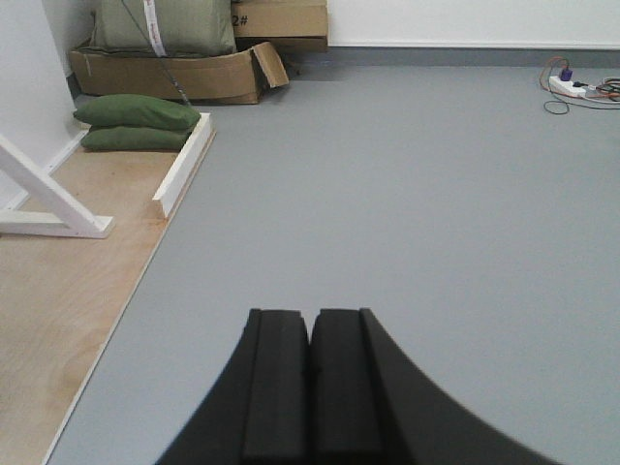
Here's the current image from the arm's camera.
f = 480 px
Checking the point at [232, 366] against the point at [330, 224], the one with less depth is the point at [232, 366].
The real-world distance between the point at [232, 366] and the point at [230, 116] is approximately 2.25m.
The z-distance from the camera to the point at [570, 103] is 2.33m.
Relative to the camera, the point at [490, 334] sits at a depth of 1.23m.
